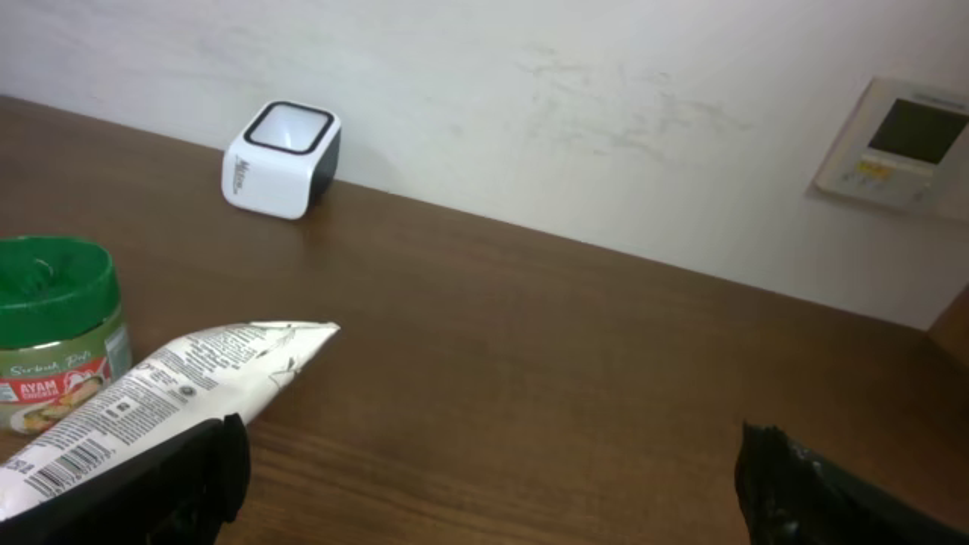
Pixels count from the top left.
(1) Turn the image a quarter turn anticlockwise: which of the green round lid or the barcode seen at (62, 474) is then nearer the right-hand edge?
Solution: The barcode
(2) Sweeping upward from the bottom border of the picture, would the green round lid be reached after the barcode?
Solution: Yes
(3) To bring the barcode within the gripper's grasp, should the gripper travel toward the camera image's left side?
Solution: Yes
